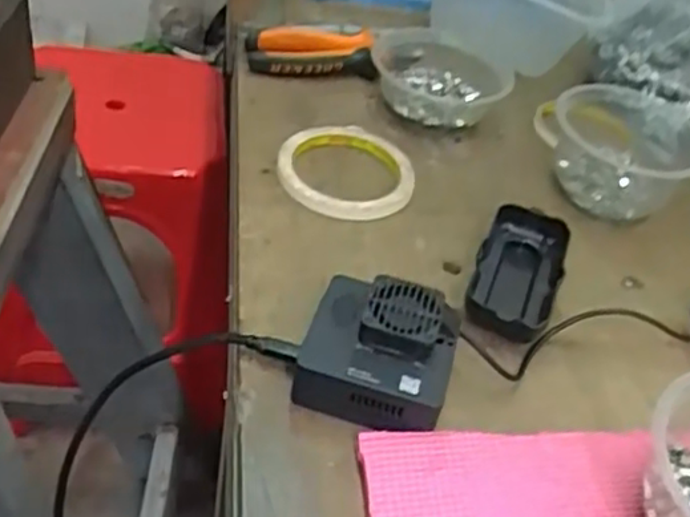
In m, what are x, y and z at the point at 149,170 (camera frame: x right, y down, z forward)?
(-0.241, -0.109, 0.980)

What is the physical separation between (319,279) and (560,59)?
1.163 feet

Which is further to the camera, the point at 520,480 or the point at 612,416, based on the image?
the point at 612,416

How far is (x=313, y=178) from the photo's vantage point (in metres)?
0.56

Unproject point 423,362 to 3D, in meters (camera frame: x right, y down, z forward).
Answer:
(0.041, 0.053, 0.408)

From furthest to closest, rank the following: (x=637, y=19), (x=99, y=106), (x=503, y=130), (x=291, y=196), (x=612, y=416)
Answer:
(x=99, y=106) → (x=637, y=19) → (x=503, y=130) → (x=291, y=196) → (x=612, y=416)

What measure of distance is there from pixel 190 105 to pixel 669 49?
56.7 centimetres

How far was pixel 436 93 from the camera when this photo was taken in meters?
0.62

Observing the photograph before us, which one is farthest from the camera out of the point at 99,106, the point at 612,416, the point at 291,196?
the point at 99,106

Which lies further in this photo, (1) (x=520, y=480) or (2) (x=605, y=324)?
(2) (x=605, y=324)

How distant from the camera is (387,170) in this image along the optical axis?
0.57 meters

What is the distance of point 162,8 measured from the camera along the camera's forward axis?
155.2 cm

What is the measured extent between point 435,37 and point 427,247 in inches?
8.99

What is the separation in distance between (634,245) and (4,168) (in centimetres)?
45.9

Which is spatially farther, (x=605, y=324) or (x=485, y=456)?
(x=605, y=324)

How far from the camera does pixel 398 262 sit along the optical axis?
0.51 m

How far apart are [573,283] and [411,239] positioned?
111mm

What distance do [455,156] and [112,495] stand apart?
0.78 meters

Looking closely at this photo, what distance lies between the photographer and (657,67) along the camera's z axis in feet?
2.16

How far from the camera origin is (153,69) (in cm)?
101.2

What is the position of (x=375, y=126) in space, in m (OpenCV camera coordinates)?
(0.025, -0.106, 0.625)

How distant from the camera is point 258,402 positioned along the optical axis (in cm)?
41.8

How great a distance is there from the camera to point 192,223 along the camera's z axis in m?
0.96
